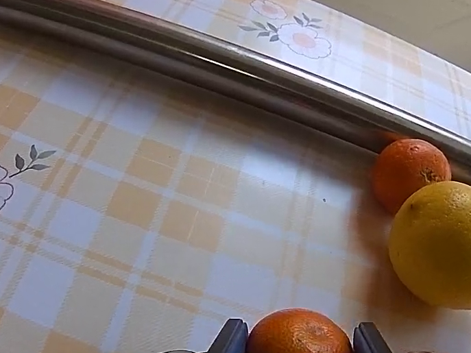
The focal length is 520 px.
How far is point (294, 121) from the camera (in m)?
0.27
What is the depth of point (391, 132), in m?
0.27
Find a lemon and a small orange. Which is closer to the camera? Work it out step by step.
Lemon: pixel (453, 247), depth ≈ 20.1 cm
Small orange: pixel (408, 164), depth ≈ 24.2 cm
Compare the depths: 20.1 < 24.2
Closer to the camera: lemon
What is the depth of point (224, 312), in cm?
19.4
